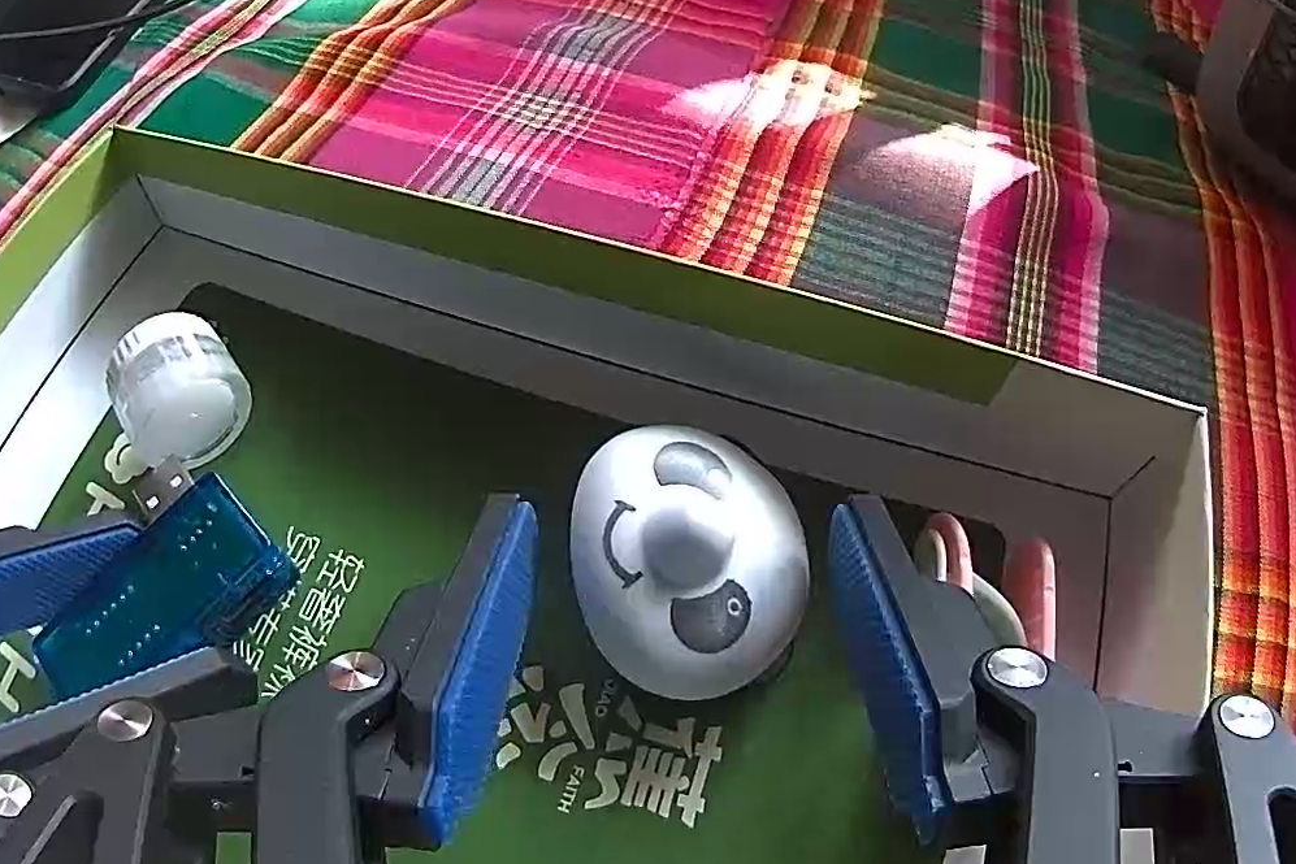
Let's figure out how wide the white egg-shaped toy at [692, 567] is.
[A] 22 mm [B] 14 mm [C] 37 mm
C
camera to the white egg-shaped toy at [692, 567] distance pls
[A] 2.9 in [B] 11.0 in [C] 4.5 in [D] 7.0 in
C
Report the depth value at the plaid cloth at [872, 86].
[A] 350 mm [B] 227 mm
B
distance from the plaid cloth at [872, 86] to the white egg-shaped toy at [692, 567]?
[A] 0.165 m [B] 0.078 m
A
